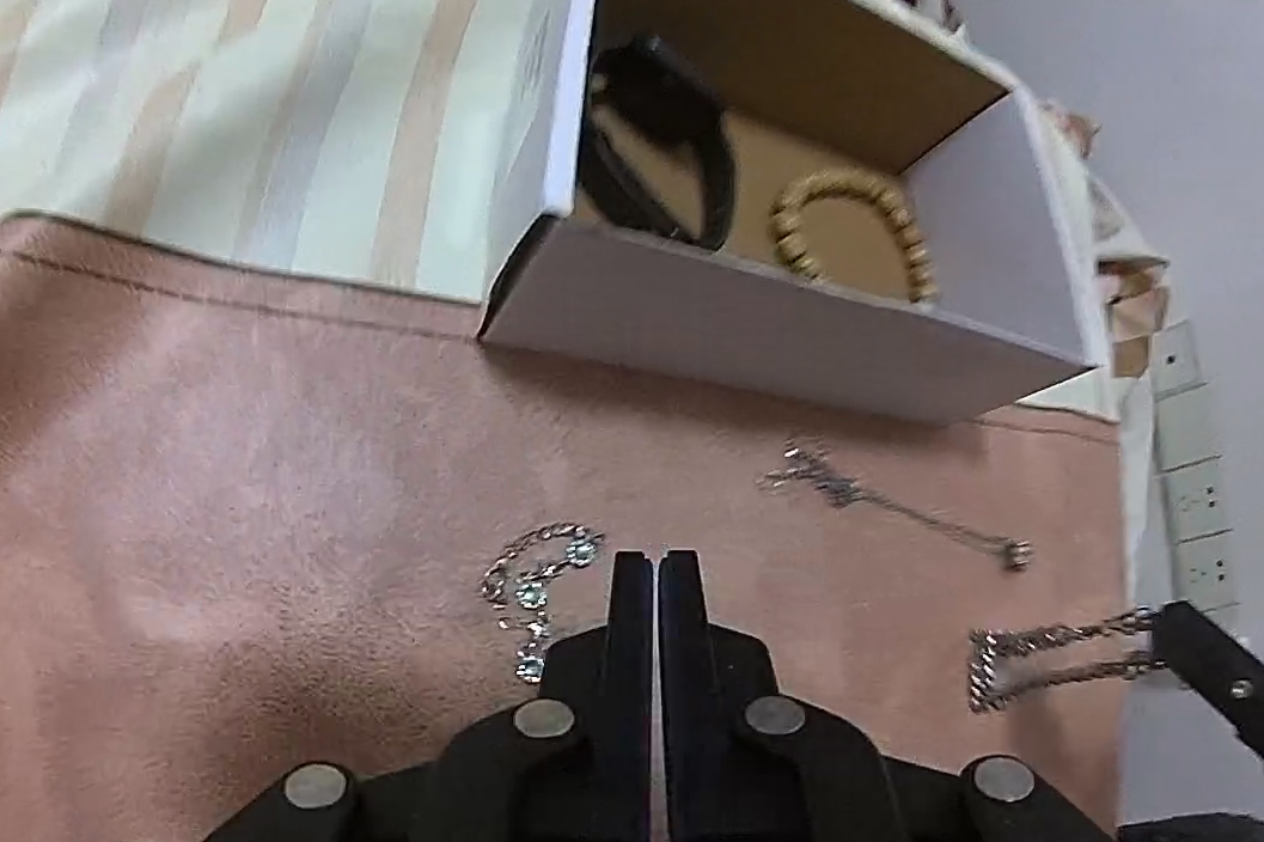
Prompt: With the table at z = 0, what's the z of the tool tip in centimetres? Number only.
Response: 6.1

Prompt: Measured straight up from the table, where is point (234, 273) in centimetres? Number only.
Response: 0.0

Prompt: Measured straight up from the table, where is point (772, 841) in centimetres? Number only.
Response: 12.0

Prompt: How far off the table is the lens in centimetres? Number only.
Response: 18.3

